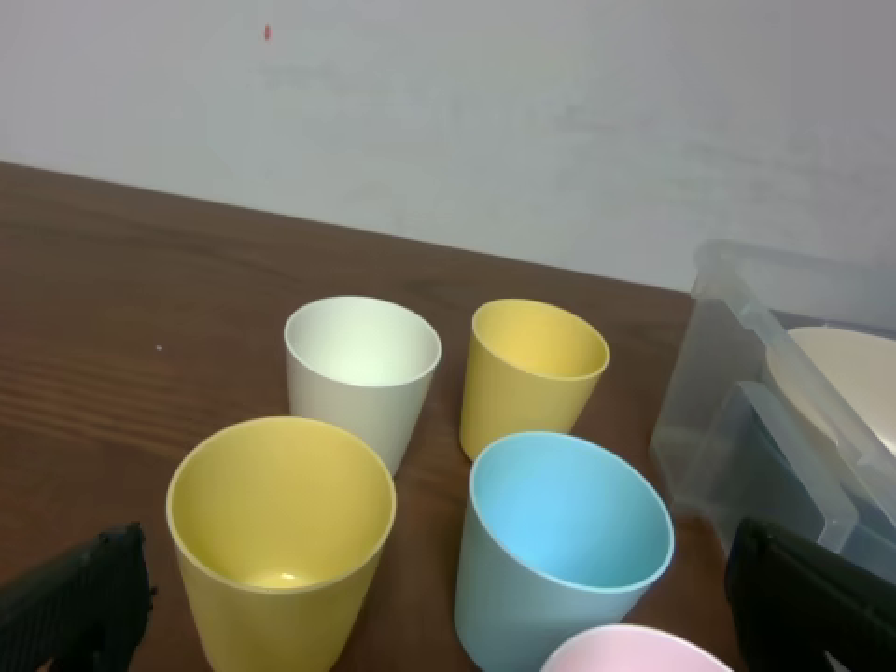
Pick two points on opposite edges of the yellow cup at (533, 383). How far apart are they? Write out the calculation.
Real size ≈ 6.4 cm
Endpoints: (467, 375), (589, 390)
Size in the image = √((589 − 467)² + (390 − 375)²) = 123 px
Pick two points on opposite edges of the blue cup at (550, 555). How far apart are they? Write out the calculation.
Real size ≈ 7.4 cm
Endpoints: (461, 545), (665, 568)
Size in the image = √((665 − 461)² + (568 − 545)²) = 205 px
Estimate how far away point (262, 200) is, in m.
0.594
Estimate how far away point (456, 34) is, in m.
0.496
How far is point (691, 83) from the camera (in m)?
0.497
